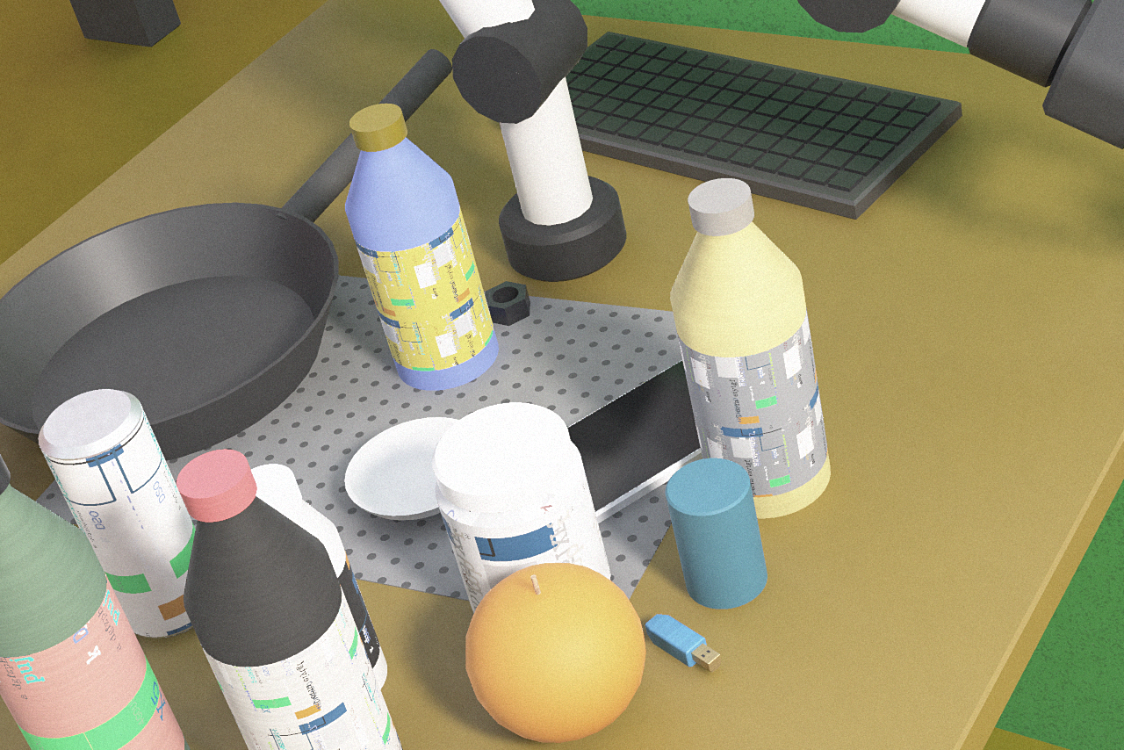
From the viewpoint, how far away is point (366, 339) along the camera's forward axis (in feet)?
3.82

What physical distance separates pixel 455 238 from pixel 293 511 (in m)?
0.26

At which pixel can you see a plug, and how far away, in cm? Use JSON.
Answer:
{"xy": [681, 642], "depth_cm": 89.1}

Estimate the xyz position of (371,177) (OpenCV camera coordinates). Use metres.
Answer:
(-0.106, -0.110, 1.035)

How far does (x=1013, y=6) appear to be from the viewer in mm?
936

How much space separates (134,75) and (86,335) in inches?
84.04

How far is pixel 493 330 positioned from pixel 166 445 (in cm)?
20.4

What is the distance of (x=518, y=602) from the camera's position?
2.757 ft

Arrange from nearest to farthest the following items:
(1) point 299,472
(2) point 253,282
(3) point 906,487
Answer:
1. (3) point 906,487
2. (1) point 299,472
3. (2) point 253,282

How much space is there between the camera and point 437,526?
1.01 metres

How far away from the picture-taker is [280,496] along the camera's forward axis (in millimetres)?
847

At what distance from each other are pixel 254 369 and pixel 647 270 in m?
0.25

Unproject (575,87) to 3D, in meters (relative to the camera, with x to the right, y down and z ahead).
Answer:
(0.010, -0.206, 1.333)

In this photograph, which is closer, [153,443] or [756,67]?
[153,443]

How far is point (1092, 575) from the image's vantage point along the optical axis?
1.56m

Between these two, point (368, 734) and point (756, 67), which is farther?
point (756, 67)

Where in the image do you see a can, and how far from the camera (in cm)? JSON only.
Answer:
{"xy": [124, 504], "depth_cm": 92.5}

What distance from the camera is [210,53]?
3.27m

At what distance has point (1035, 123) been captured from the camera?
1206mm
